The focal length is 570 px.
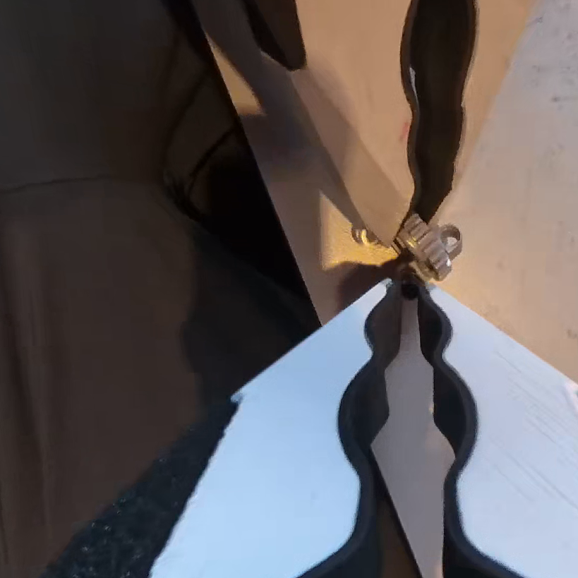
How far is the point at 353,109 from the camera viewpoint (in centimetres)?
11.4

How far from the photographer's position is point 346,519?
7.2cm

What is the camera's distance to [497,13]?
0.117 m

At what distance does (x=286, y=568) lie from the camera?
6.7 centimetres

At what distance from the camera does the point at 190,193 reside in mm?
295

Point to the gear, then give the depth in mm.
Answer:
[428,245], 153 mm

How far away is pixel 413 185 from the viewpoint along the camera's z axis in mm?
134
